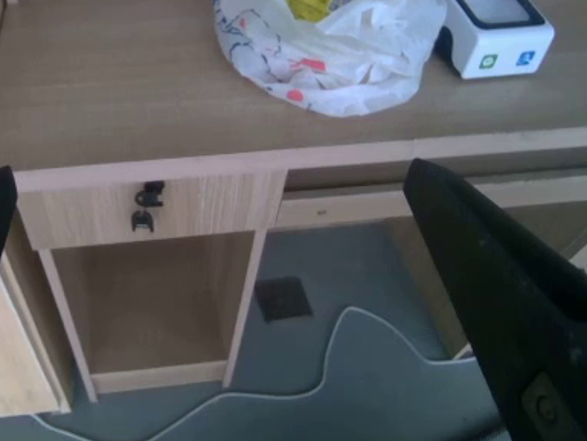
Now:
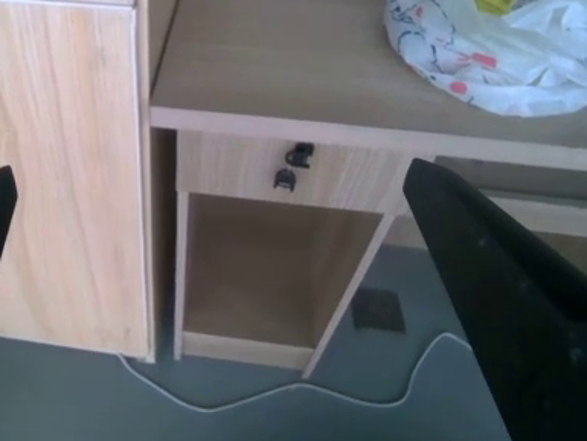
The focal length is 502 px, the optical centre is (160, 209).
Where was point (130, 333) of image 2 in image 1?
[32, 393]
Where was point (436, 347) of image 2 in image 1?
[344, 322]
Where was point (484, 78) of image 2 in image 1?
[317, 82]
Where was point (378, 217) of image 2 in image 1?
[251, 233]
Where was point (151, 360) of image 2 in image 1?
[66, 410]
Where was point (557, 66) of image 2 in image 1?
[379, 62]
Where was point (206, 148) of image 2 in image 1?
[51, 205]
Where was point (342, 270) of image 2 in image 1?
[234, 282]
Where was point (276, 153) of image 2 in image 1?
[126, 196]
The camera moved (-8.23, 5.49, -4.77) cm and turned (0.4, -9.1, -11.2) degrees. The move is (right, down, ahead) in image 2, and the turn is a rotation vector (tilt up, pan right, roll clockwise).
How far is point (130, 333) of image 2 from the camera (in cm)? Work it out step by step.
Same point in image 1: (32, 393)
Lens distortion: small
Without the rotation = (32, 393) rotated by (-0.4, 9.1, 11.2) degrees = (81, 371)
Parallax in x = 81 − 130 = -49 px
Pixels from centre = 81 − 160 = -79 px
Depth = (focal length × move right − pixels from centre × move ahead) ÷ parallax = (502 × (-8.23) − (-79) × (-4.77)) ÷ (-49) = (-4131.46 − 376.83) ÷ (-49) = -4508.29 ÷ (-49) = 92.0 cm
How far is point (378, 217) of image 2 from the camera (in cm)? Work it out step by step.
Same point in image 1: (251, 233)
Lens distortion: small
Without the rotation = (251, 233) rotated by (-0.4, 9.1, 11.2) degrees = (329, 264)
Parallax in x = 329 − 378 = -49 px
Pixels from centre = 329 − 160 = 169 px
Depth = (focal length × move right − pixels from centre × move ahead) ÷ parallax = (502 × (-8.23) − 169 × (-4.77)) ÷ (-49) = (-4131.46 − (-806.13)) ÷ (-49) = -3325.33 ÷ (-49) = 67.9 cm
